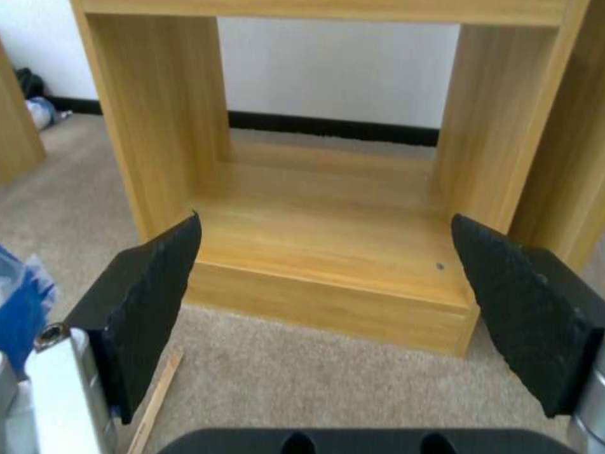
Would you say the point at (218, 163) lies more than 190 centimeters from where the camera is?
No

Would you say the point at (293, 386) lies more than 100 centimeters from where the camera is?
No

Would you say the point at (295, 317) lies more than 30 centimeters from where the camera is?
Yes

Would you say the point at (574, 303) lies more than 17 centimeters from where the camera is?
No

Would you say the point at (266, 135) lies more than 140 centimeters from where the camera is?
No

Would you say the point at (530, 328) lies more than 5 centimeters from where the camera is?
Yes

